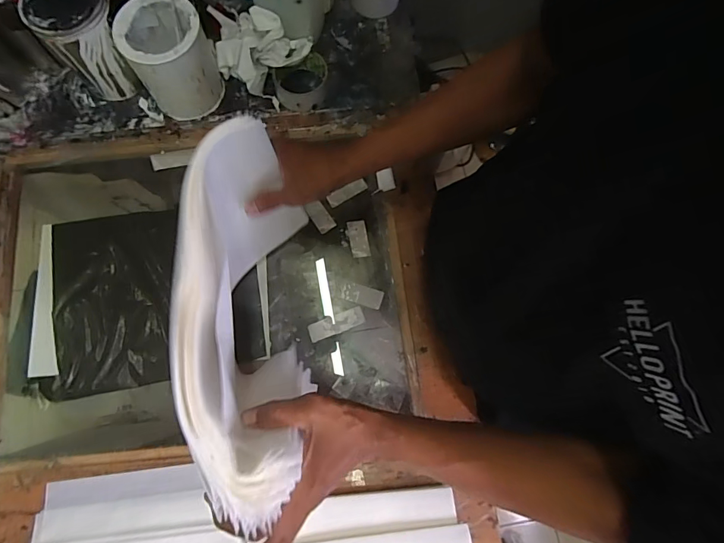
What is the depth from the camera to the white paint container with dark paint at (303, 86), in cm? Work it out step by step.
Edge pixels: (312, 52), (312, 110)
Physical size across the line of sight ≈ 9.2 cm
Size in the image = 110 − 52 = 58 px
Focal length ≈ 430 px
Depth = focal length × physical size ÷ size in the image = 430 × 9.2 ÷ 58 = 68.2 cm
